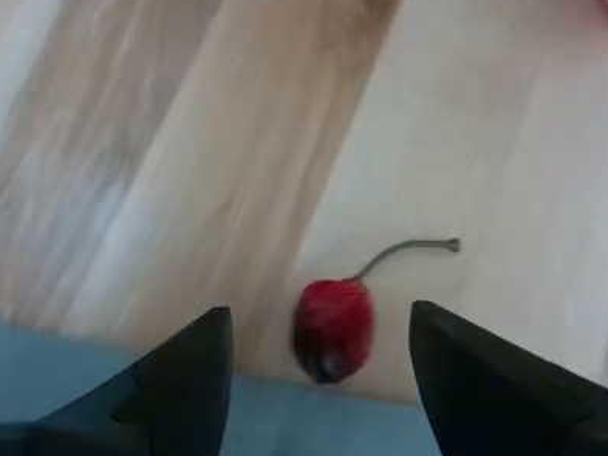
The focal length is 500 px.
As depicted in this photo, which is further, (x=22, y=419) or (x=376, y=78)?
(x=376, y=78)

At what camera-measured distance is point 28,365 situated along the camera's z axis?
0.10m

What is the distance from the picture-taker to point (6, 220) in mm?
110

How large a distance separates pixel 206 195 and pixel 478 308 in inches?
2.95

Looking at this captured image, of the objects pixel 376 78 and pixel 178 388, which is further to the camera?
pixel 376 78

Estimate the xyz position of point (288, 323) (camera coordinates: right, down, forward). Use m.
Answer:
(-0.004, 0.023, 0.120)

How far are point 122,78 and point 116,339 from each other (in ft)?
0.21

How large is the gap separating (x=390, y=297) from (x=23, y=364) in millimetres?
87

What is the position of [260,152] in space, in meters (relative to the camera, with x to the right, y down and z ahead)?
(-0.011, -0.019, 0.125)

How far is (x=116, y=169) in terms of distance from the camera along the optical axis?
0.12 metres

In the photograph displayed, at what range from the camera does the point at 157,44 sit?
0.12 m

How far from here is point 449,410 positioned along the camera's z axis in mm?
88

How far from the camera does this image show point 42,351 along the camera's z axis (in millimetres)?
107

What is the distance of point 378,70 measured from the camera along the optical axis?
13.5 cm

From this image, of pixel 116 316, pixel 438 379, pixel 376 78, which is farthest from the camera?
pixel 376 78

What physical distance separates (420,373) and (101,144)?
0.288 ft

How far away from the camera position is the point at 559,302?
0.447ft

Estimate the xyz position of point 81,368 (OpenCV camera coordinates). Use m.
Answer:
(-0.050, 0.031, 0.108)

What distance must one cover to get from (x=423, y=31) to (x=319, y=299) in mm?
79

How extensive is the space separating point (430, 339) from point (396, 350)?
0.03 metres

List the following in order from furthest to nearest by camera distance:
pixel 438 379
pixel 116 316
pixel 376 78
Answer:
pixel 376 78
pixel 116 316
pixel 438 379

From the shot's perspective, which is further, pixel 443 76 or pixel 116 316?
pixel 443 76

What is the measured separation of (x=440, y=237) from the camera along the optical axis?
132 mm
